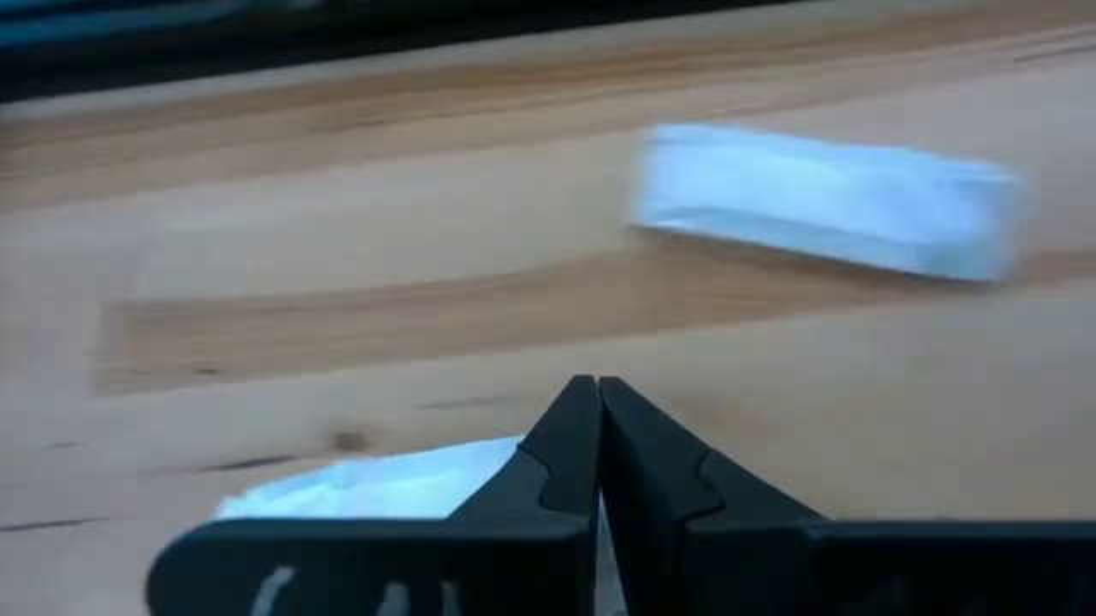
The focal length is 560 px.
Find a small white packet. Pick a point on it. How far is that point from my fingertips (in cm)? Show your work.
Where the fingertips would meet: at (603, 410), depth ~ 11.0 cm
Small white packet: at (893, 207), depth ~ 13.6 cm
Forward = object depth - fingertip depth = 13.6 - 11.0 = 2.6 cm
Right of the fingertips ~ 7.4 cm
Down from the fingertips ~ -4.5 cm
Distance = sqrt(forward**2 + right**2 + down**2) = sqrt(2.6**2 + 7.4**2 + (-4.5)**2) = 9.0 cm
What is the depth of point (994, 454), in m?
0.120
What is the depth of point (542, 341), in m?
0.133
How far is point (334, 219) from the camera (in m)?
0.146
